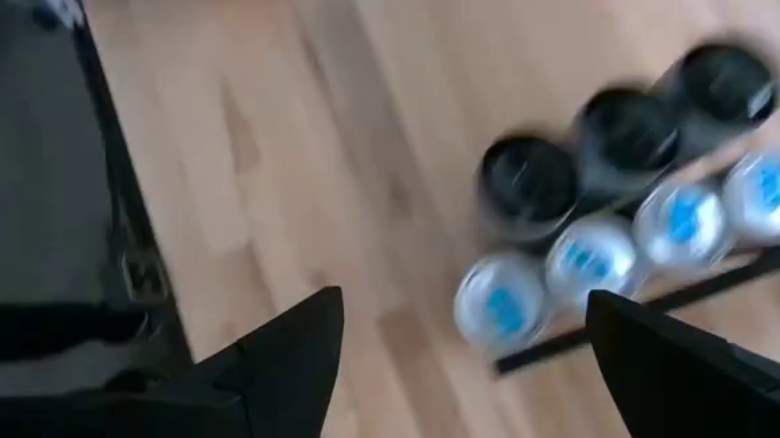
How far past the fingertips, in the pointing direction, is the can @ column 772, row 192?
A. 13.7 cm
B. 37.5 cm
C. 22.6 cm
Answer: A
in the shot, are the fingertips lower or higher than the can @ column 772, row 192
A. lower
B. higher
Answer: A
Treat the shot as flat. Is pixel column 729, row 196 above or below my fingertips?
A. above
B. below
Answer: A
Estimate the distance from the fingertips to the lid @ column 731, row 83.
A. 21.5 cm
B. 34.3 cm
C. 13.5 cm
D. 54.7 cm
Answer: A
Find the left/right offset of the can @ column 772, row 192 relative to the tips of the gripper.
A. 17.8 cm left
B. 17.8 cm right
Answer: B
